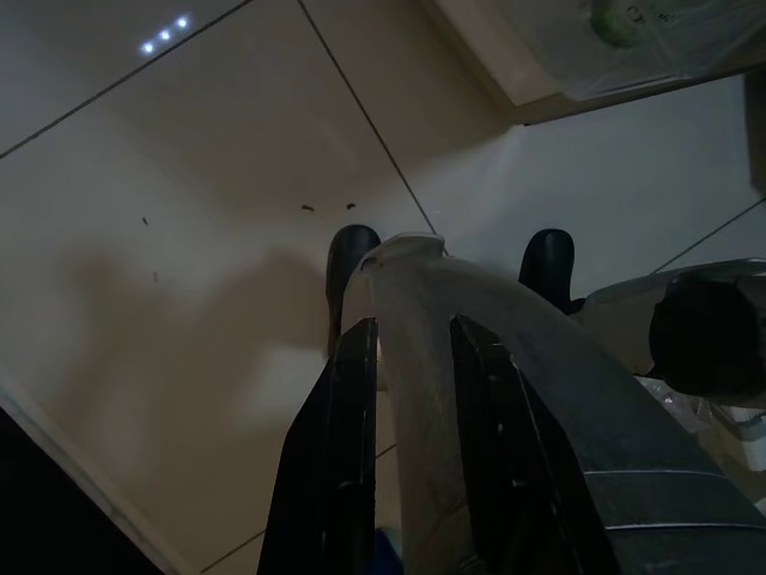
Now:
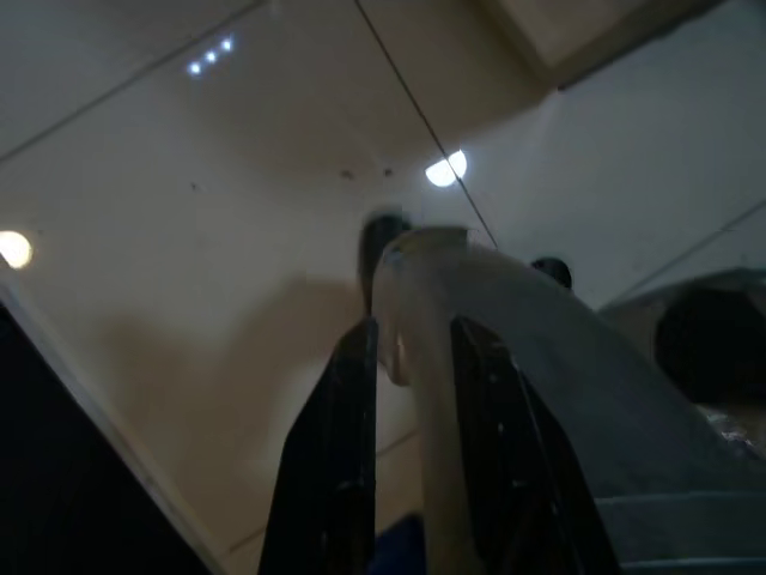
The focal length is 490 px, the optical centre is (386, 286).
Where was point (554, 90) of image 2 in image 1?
[518, 126]
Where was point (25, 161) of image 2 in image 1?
out of view
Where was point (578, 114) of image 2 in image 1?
[540, 146]
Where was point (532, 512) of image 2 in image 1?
on the gripper
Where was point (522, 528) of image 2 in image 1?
on the gripper
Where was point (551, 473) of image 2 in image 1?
on the gripper
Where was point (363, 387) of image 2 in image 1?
on the gripper
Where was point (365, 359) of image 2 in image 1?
on the gripper
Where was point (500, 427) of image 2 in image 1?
on the gripper
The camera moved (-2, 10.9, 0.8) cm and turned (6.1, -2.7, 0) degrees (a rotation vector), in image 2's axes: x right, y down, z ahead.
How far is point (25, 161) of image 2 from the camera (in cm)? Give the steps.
Same point in image 1: out of view, so can't triangulate
Depth by eye ~ 56.6 cm
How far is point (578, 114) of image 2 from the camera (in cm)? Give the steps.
Same point in image 1: (540, 146)
Lens distortion: small
With the camera's turn undone = (540, 146) rotated by (-6.1, 2.7, 0) degrees = (562, 199)
Disparity in y = 199 - 114 = 85 px
Pixels from centre = 199 - 286 = -87 px
Depth = (focal length * move down - pixels from centre * move ahead) / disparity = (490 * 10.9 - (-87) * 0.8) / 85 = (5341 - (-69.6)) / 85 = 5410.6 / 85 = 63.7 cm
